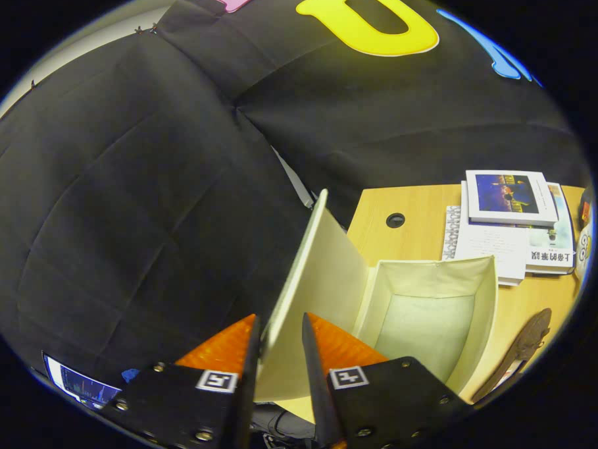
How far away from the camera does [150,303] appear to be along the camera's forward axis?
1.607ft

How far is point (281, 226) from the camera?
33.19 inches

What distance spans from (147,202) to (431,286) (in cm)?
71.0

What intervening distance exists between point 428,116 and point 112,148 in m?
0.868

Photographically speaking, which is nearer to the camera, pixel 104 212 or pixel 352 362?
pixel 352 362

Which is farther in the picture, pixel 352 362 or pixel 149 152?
pixel 149 152

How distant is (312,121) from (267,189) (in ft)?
1.059

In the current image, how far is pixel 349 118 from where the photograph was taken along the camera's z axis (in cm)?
57.1

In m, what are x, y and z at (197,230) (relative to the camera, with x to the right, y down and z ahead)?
(-0.313, 0.021, 0.618)

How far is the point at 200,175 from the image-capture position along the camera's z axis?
0.608m

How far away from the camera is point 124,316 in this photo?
0.413 metres

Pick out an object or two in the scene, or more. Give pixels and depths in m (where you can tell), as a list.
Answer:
- storage box (481,314)
- shoe (523,343)
- wooden table (418,209): 0.560 m

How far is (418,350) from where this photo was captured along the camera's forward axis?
0.981 ft

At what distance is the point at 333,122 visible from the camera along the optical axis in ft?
1.991

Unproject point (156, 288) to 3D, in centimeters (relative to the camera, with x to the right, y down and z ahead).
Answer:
(-41.5, 21.6, 50.9)

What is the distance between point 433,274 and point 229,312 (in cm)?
68.4

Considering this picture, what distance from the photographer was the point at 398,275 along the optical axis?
13.12 inches

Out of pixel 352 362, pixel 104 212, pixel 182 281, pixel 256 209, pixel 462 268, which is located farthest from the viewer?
pixel 256 209
